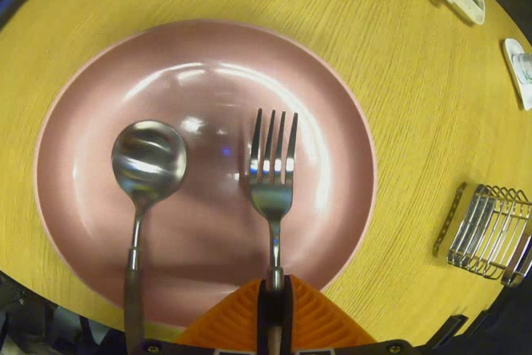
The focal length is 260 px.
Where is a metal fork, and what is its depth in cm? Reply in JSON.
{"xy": [270, 187], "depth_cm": 14.0}
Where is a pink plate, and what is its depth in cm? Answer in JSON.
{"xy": [193, 74], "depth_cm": 14.0}
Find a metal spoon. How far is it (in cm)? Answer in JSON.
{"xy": [150, 150], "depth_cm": 12.4}
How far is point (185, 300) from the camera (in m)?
0.151
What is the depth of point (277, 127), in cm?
15.8
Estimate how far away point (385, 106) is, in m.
0.197
